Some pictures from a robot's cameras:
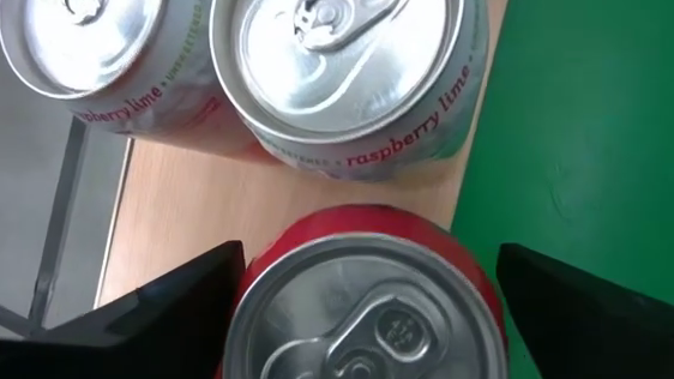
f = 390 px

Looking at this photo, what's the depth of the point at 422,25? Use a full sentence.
The point at 422,25 sits 7.2 centimetres from the camera.

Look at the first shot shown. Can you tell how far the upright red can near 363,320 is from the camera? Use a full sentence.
In camera coordinates, the upright red can near 363,320 has a depth of 7.8 centimetres.

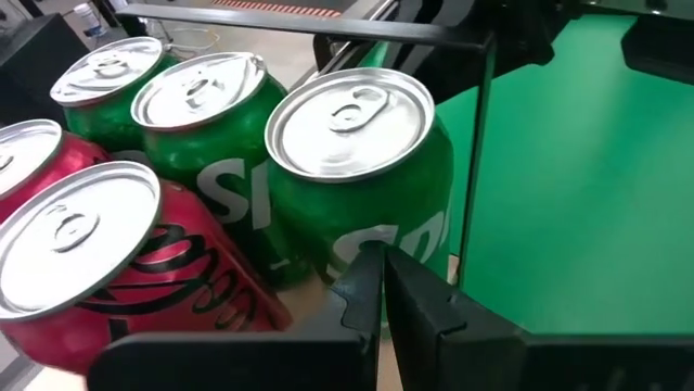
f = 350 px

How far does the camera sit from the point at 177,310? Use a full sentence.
In camera coordinates, the point at 177,310 has a depth of 10.4 centimetres.

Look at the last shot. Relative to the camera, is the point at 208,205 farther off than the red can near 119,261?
Yes

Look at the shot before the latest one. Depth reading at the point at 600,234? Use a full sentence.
The camera sees the point at 600,234 at a depth of 20.5 centimetres.

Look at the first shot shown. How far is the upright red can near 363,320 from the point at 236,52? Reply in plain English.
Straight-line distance, the upright red can near 363,320 to the point at 236,52: 6.3 centimetres.

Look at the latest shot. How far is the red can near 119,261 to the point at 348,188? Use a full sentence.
The red can near 119,261 and the point at 348,188 sit about 6.3 centimetres from each other.

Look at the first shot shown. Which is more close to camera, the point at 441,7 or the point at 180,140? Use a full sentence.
From the camera's viewpoint, the closer of the point at 441,7 and the point at 180,140 is the point at 441,7.

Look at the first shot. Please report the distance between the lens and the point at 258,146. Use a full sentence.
The camera is separated from the point at 258,146 by 16.0 centimetres.

